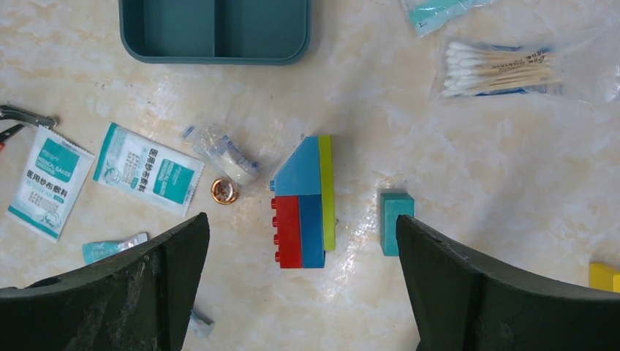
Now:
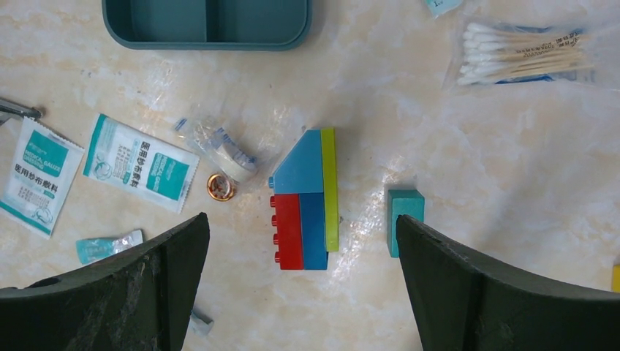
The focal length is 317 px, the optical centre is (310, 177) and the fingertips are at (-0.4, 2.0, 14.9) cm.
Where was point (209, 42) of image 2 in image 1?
[216, 57]
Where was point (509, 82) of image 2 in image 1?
[488, 95]
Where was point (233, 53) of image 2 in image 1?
[238, 67]
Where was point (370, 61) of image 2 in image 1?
[363, 75]
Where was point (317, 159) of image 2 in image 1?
[315, 163]
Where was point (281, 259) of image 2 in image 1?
[281, 259]
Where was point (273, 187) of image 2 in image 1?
[274, 190]
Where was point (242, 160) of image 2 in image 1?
[245, 165]
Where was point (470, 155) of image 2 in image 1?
[455, 160]
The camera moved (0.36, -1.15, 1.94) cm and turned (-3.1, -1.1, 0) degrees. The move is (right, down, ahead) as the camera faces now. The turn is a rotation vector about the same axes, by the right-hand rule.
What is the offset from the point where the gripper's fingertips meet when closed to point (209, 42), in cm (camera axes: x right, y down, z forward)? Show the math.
In image 1: (216, 57)
Lens distortion: small
With the camera's turn undone = (216, 57) rotated by (3.1, 1.1, 0) degrees = (221, 38)
Shift in x = 221 - 209 = 12 px
Pixels from centre = 221 - 310 = -89 px
Depth = (focal length * move right - pixels from centre * move ahead) / shift = (317 * 0.36 - (-89) * 1.94) / 12 = (114.12 - (-172.66)) / 12 = 286.78 / 12 = 23.9 cm
Right of the camera = (x - centre x) * depth / focal length = (209 - 310) * 23.9 / 317 = -7.6 cm
Down from the camera = (y - centre y) * depth / focal length = (42 - 177) * 23.9 / 317 = -10.2 cm
From the fingertips = (right, down, depth) - fingertips = (-7.6, -10.2, 23.9) - (-0.4, 2.0, 14.9) = (-7.2, -12.2, 9.0) cm
Between the fingers? no
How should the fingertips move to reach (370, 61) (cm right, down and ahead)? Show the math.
In image 1: (363, 75)
Lens distortion: small
With the camera's turn undone = (363, 75) rotated by (3.1, 1.1, 0) degrees = (370, 55)
Shift in y = 55 - 61 = -6 px, too small to triangulate
Depth by eye ~ 24.8 cm
Right of the camera = (x - centre x) * depth / focal length = (370 - 310) * 24.8 / 317 = 4.7 cm
Down from the camera = (y - centre y) * depth / focal length = (61 - 177) * 24.8 / 317 = -9.1 cm
From the fingertips = (right, down, depth) - fingertips = (4.7, -9.1, 24.8) - (-0.4, 2.0, 14.9) = (5.1, -11.1, 9.9) cm
Between the fingers? no
